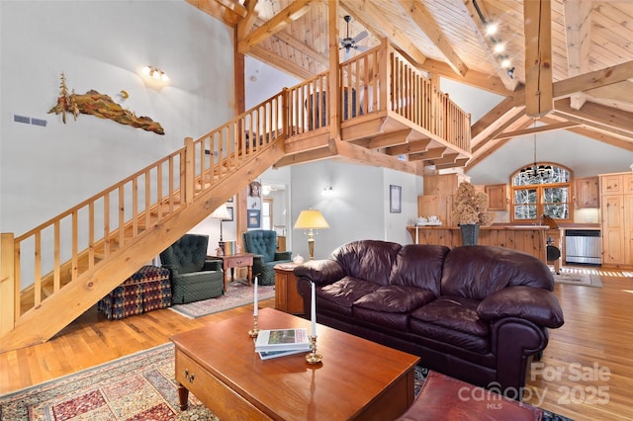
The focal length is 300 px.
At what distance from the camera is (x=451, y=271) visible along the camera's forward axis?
2.82m

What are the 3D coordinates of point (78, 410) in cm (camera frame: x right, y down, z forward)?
(-148, 124, 187)

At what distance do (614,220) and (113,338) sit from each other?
9531 mm

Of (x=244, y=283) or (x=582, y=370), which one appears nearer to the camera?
(x=582, y=370)

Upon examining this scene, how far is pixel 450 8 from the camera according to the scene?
3.95m

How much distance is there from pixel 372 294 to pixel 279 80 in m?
5.92

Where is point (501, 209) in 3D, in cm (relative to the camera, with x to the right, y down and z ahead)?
(545, -4, 884)

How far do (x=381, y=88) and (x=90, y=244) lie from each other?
11.9 ft

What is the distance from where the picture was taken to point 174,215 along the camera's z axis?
3598 mm

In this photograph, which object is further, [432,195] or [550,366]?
[432,195]

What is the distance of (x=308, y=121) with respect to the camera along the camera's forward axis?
4621mm

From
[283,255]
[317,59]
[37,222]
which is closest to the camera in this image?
[37,222]

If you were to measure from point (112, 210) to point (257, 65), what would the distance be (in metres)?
4.46

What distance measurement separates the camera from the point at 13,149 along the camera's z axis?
3508mm

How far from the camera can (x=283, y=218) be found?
9094 millimetres

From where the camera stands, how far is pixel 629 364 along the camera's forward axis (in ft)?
7.78

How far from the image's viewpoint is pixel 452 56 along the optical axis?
213 inches

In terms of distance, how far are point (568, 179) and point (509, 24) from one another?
606 cm

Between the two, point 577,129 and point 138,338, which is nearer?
point 138,338

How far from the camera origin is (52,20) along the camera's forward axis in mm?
3811

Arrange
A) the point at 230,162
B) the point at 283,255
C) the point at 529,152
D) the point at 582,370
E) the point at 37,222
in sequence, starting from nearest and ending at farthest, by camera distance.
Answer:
the point at 582,370 < the point at 37,222 < the point at 230,162 < the point at 283,255 < the point at 529,152

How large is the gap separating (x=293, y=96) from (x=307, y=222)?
2.39m

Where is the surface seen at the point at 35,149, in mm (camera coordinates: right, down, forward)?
(-3426, -741, 3666)
